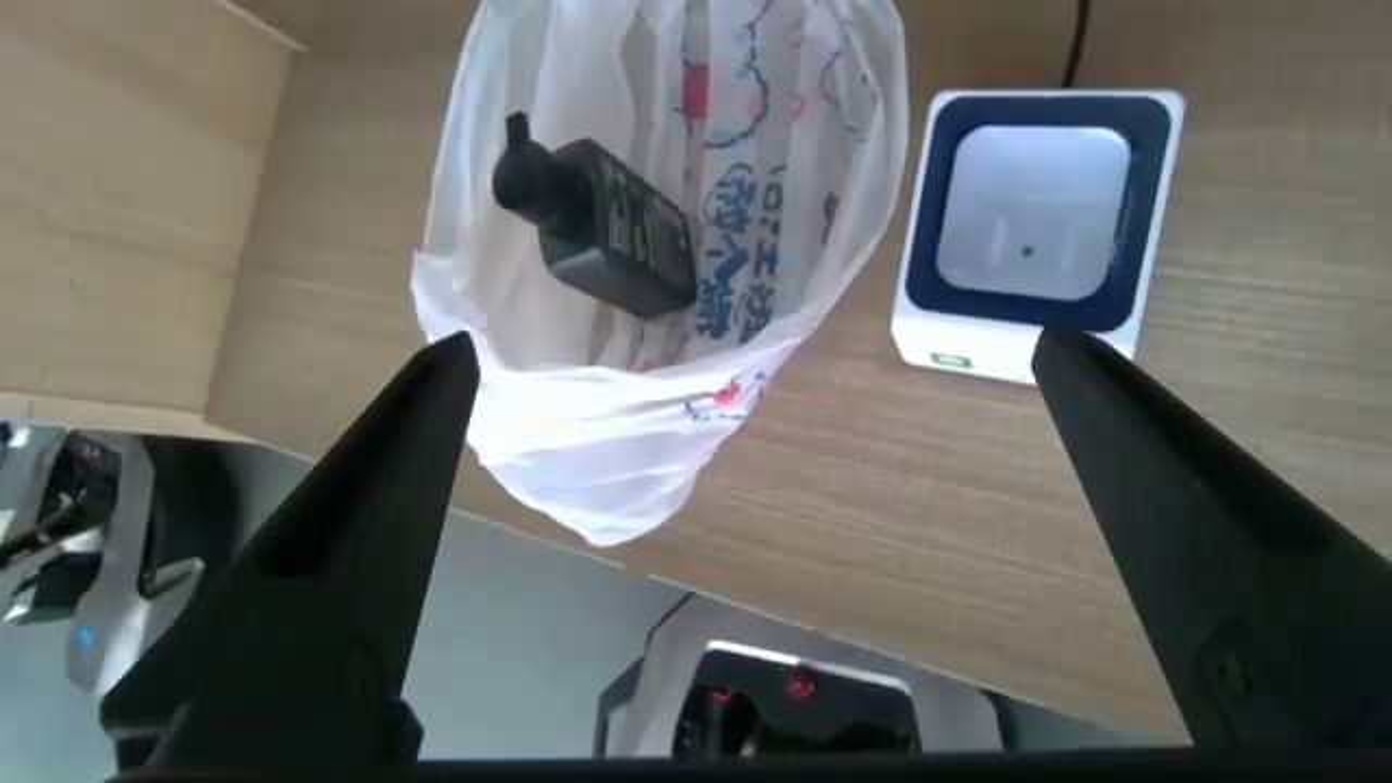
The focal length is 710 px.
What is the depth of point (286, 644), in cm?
7.0
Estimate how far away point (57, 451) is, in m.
1.624
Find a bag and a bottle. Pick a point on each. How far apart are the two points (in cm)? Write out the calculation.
Bag: at (742, 94), depth: about 41.7 cm
Bottle: at (612, 229), depth: about 33.3 cm
Gap in the image plane: about 11.9 cm
Depth gap = 41.7 - 33.3 = 8.4 cm
Total distance = sqrt(gap in the image plane^2 + depth gap^2) = sqrt(11.9^2 + 8.4^2) = 14.6 cm
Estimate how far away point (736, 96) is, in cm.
41.9
